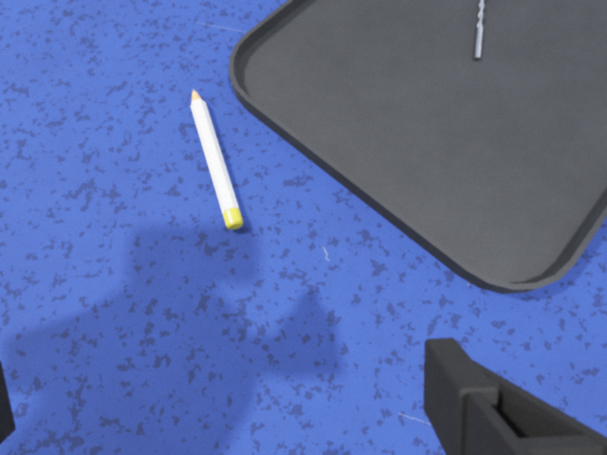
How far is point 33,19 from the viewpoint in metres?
0.265

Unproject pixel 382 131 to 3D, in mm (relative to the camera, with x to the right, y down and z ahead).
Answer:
(49, -59, 225)

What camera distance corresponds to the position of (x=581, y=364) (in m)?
0.180

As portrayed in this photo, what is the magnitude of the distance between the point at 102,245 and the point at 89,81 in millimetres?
119

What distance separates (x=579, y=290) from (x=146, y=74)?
0.290 m

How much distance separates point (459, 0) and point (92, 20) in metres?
0.265

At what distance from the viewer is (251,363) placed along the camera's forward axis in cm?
18.2

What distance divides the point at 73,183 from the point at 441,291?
22.0 cm

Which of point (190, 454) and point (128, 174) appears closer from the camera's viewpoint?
point (190, 454)

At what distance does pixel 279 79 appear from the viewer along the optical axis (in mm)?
240

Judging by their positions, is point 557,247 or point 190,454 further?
point 557,247

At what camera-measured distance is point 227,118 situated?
0.765 ft

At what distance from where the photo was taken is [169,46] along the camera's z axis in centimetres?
25.5

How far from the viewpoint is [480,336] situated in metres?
0.185

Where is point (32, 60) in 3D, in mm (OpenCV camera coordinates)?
(-186, -115, 252)

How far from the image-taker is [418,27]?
0.255 meters

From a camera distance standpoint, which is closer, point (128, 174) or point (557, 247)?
point (557, 247)
